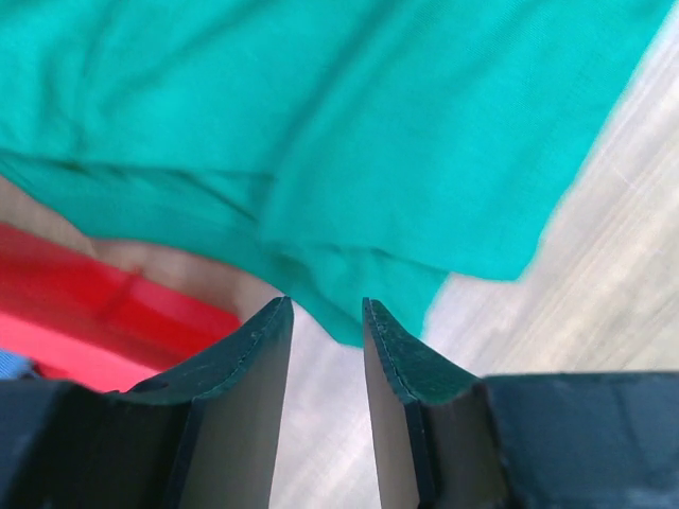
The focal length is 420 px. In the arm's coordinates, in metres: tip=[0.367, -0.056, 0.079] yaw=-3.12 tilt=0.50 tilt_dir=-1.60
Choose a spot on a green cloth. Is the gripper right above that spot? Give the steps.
Green cloth: pixel (347, 151)
Where the gripper would land: (327, 248)
Offset right in the image ≈ 0.010 m
Offset up in the image ≈ 0.046 m
Image right, in the arm's axes = (cos(yaw), sin(yaw)) = (cos(-3.12), sin(-3.12)) = (-1.000, -0.022)
Image up, in the arm's axes = (-sin(yaw), cos(yaw)) = (0.022, -1.000)
Move = offset right × image right + offset up × image up = 0.010 × (-1.000, -0.022) + 0.046 × (0.022, -1.000) = (-0.009, -0.046) m
Target = tip + move = (0.367, -0.056) + (-0.009, -0.046) = (0.358, -0.102) m
Distance to move = √((-0.009)² + (-0.046)²) = 0.047 m
Lined up (within 0.02 m)? 0.047 ≥ 0.02, so no
